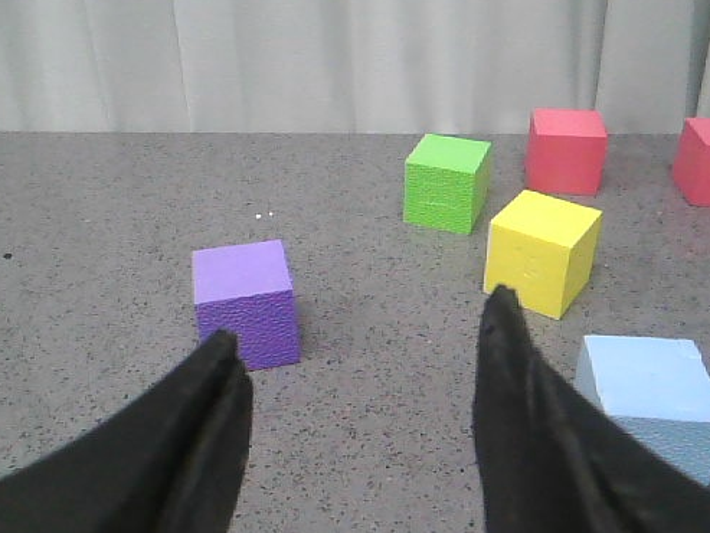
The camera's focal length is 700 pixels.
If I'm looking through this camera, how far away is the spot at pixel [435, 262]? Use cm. approximately 56.5 cm
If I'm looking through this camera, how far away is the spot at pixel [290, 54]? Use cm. approximately 73.1 cm
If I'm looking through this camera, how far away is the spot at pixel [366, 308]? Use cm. approximately 51.9 cm
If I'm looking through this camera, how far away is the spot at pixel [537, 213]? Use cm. approximately 50.3 cm
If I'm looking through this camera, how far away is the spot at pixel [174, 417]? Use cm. approximately 8.6 cm
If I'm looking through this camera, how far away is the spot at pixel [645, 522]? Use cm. approximately 6.9 cm
